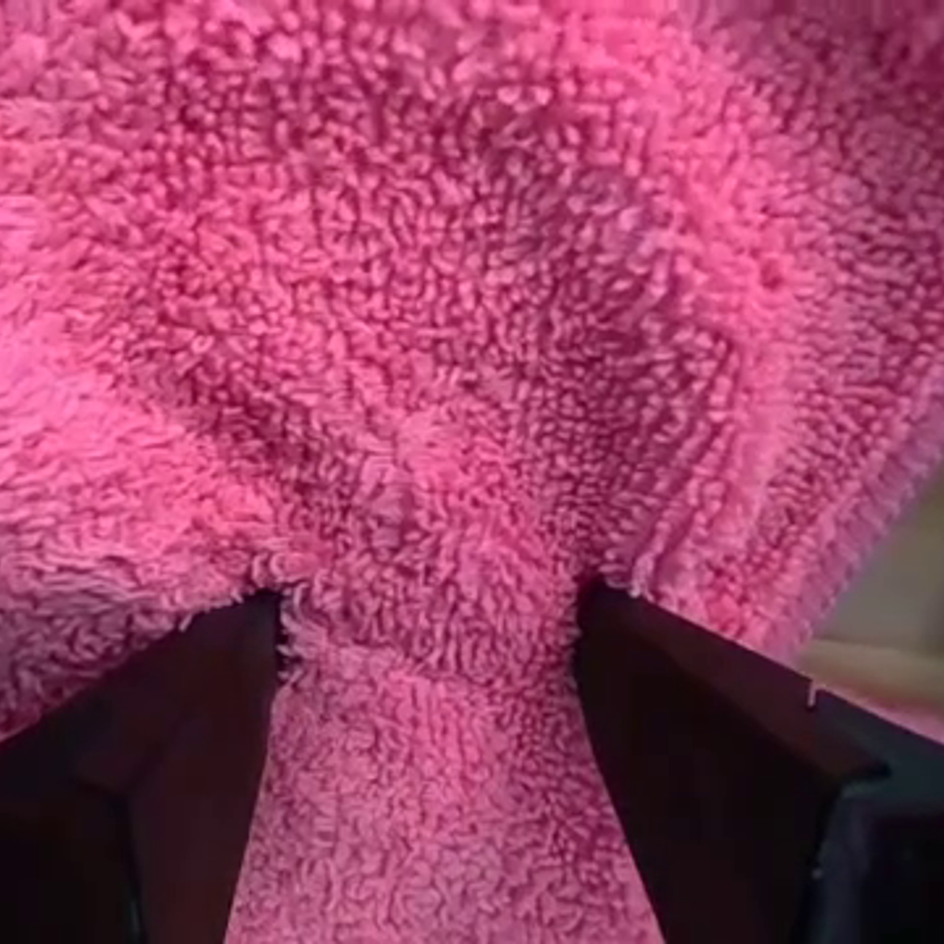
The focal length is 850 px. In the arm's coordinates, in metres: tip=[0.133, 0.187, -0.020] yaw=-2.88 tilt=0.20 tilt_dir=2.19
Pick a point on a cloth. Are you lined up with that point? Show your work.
Cloth: pixel (426, 656)
Where the gripper would land: (431, 615)
Offset right in the image ≈ -0.001 m
Offset up in the image ≈ -0.002 m
Image right, in the arm's axes = (cos(yaw), sin(yaw)) = (cos(-2.88), sin(-2.88)) = (-0.966, -0.259)
Image up, in the arm's axes = (-sin(yaw), cos(yaw)) = (0.259, -0.966)
Move = offset right * image right + offset up * image up = -0.001 * (-0.966, -0.259) + (-0.002) * (0.259, -0.966) = (0.000, 0.002) m
New position = tip + move = (0.133, 0.187) + (0.000, 0.002) = (0.133, 0.189) m
Length of the move = sqrt(0.000^2 + 0.002^2) = 0.002 m
Lined up (within 0.02 m)? 0.002 < 0.02, so yes
